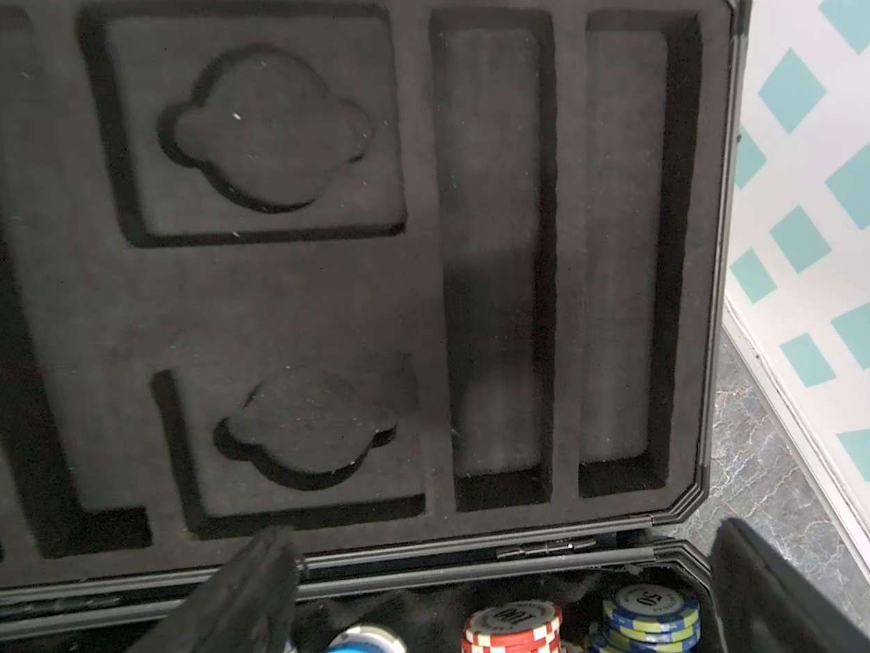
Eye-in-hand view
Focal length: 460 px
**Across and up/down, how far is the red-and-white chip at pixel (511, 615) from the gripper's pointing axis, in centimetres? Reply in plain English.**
To center the red-and-white chip at pixel (511, 615) on the tool axis, the gripper moves 0.4 centimetres to the right and 10.7 centimetres down.

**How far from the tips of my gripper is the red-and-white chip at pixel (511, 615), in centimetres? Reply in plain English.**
About 12.0 centimetres straight-line.

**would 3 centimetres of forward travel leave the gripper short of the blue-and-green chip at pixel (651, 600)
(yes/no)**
Yes.

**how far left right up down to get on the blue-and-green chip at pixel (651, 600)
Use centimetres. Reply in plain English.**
6.6 centimetres to the right and 11.2 centimetres down in the tool frame.

